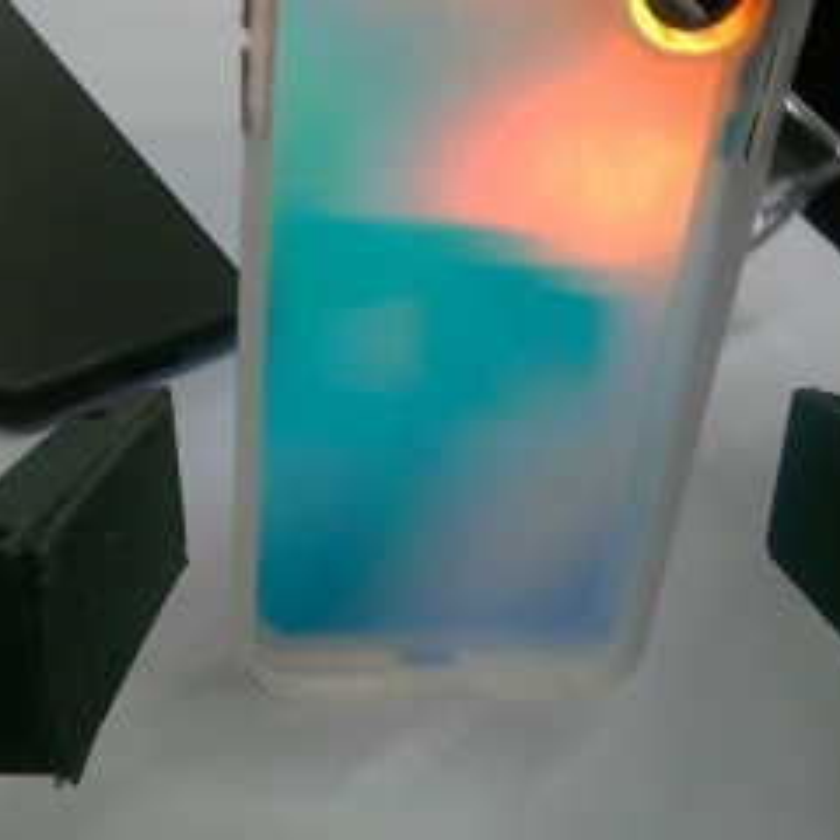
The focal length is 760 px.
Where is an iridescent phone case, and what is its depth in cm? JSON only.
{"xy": [509, 148], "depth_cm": 10.7}
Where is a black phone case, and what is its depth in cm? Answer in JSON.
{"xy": [57, 274], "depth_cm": 18.0}
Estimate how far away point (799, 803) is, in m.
0.198
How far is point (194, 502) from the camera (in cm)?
17.3
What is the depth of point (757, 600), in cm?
23.5
